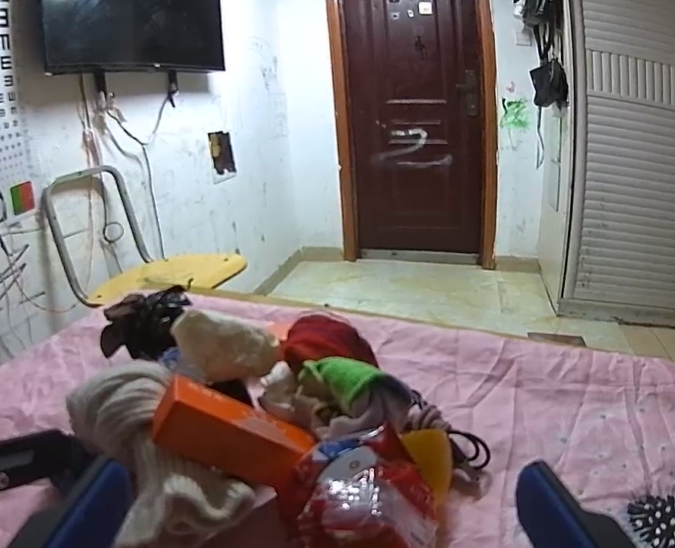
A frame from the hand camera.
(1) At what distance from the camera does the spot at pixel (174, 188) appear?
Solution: 1.64 m.
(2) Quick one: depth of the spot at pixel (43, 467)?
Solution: 0.14 m.
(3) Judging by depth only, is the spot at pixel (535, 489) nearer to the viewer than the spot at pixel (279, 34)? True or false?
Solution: True.
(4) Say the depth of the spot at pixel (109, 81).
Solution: 1.24 m.
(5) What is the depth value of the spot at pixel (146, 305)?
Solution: 0.32 m.
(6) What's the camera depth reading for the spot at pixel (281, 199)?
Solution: 2.65 m.
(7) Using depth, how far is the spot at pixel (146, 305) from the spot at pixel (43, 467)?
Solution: 0.19 m.
